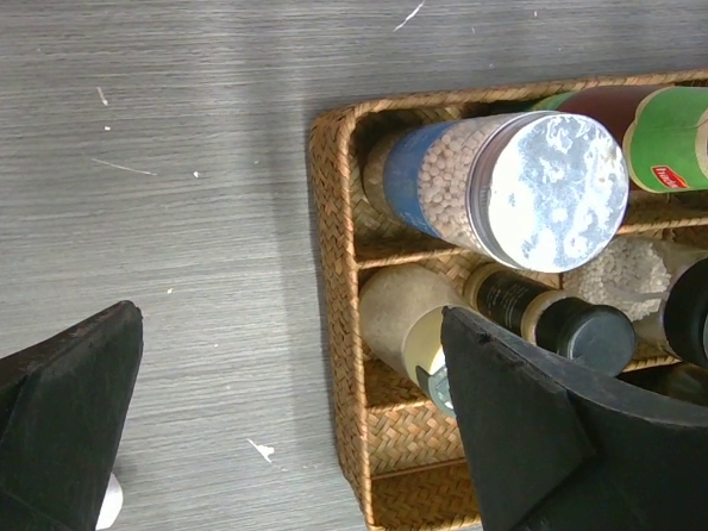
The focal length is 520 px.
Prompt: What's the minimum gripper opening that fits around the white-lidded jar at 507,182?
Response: ~5.2 centimetres.

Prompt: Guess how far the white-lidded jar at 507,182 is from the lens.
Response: ~17.5 centimetres.

